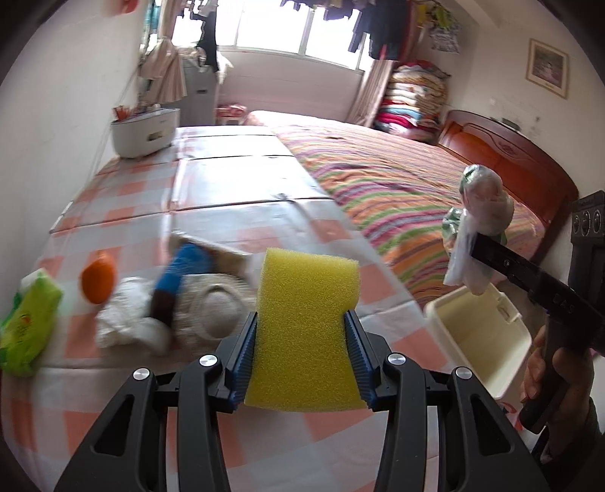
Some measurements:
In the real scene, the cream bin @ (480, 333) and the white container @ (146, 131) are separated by 35.3 inches, point to point.
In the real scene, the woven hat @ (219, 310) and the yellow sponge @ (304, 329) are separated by 3.4 inches, point to point.
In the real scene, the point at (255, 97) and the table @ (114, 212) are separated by 97.8 inches, point to point.
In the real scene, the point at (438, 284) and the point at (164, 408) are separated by 21.8 inches, point to point.
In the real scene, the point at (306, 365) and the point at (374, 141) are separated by 47.5 inches, point to point.
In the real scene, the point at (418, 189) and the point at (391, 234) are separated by 11.3 inches, point to point.
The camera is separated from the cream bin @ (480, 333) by 13.3 inches.
